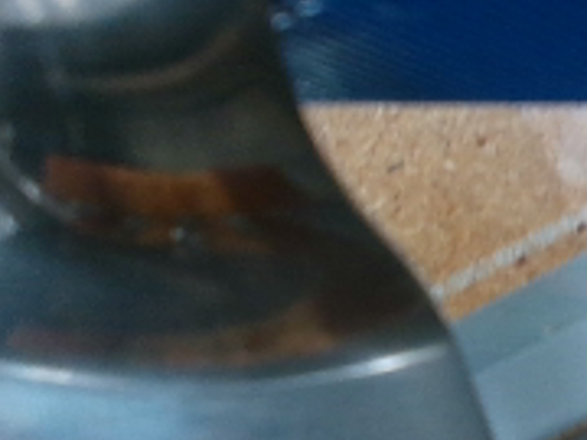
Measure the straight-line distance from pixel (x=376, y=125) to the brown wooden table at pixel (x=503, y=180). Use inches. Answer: 1.2
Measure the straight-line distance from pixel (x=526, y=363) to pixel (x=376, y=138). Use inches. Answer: 3.3
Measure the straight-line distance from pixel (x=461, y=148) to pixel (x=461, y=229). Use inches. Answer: 0.7
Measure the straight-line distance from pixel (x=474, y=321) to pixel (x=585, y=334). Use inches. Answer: 0.7
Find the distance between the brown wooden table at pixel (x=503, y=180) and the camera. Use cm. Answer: 21.9
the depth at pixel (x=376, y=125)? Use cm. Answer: 22.0
